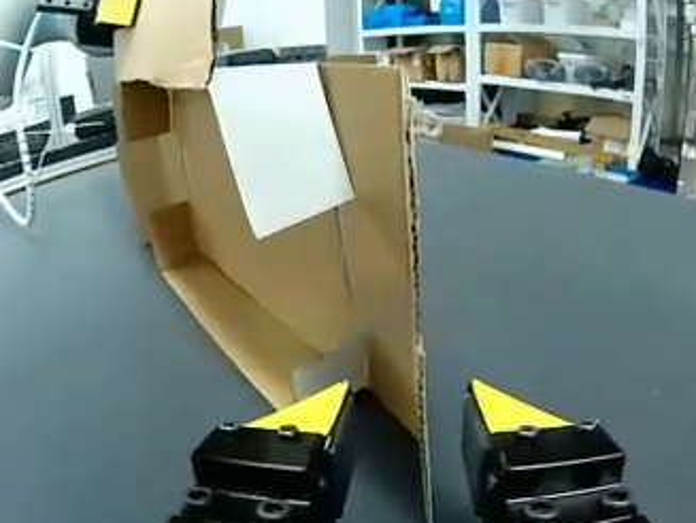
Which lies at a shorter distance from the camera: the point at (167, 166) or the point at (62, 173)?
(a) the point at (62, 173)
(b) the point at (167, 166)
-> (b)
Which lies at a shorter distance from the camera: the point at (175, 492) or the point at (103, 381)?
(a) the point at (103, 381)
(b) the point at (175, 492)
-> (b)
Which lies at a shorter distance from the camera: the point at (145, 13) or the point at (522, 109)?
(a) the point at (145, 13)
(b) the point at (522, 109)
-> (a)
how far away is the point at (145, 13) from the point at (167, 166)
(a) 144 mm
(b) 73 mm
-> (a)
